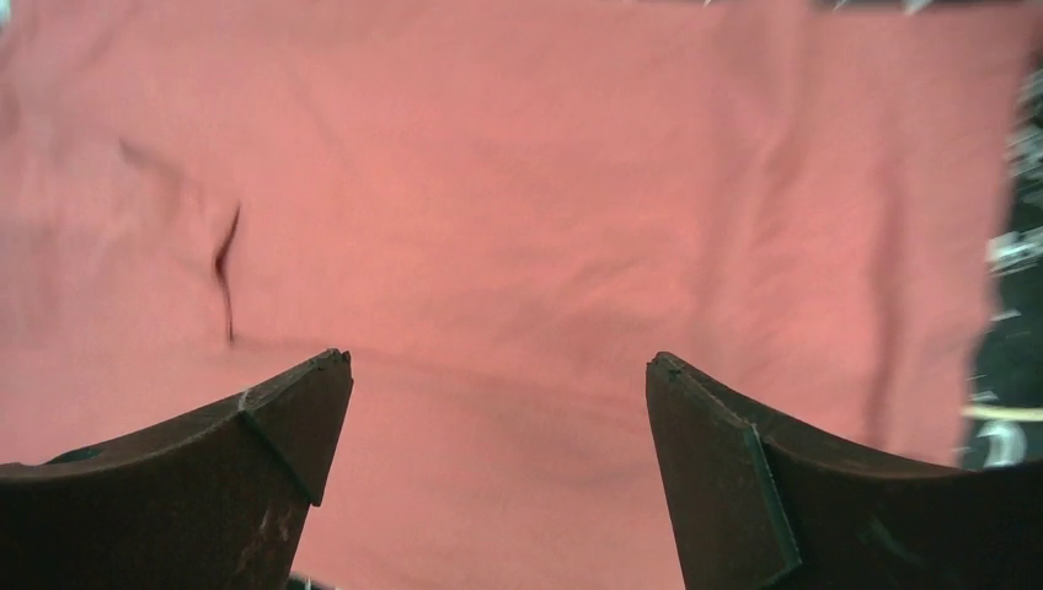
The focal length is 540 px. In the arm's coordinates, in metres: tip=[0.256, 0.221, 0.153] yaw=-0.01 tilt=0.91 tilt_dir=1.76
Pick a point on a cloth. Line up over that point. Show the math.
Cloth: pixel (517, 209)
Where the gripper would land: (567, 335)
Offset right in the picture ≈ -0.027 m
Offset up in the picture ≈ 0.069 m
Picture right, in the arm's axes = (cos(yaw), sin(yaw)) = (cos(-0.01), sin(-0.01)) = (1.000, -0.010)
Picture up, in the arm's axes = (-sin(yaw), cos(yaw)) = (0.010, 1.000)
Move = offset right · picture right + offset up · picture up = -0.027 · (1.000, -0.010) + 0.069 · (0.010, 1.000) = (-0.026, 0.069) m
Target = tip + move = (0.256, 0.221) + (-0.026, 0.069) = (0.230, 0.290) m
Distance to move = √((-0.026)² + 0.069²) = 0.074 m
Lined up before the move (within 0.02 m)? 0.074 ≥ 0.02, so no
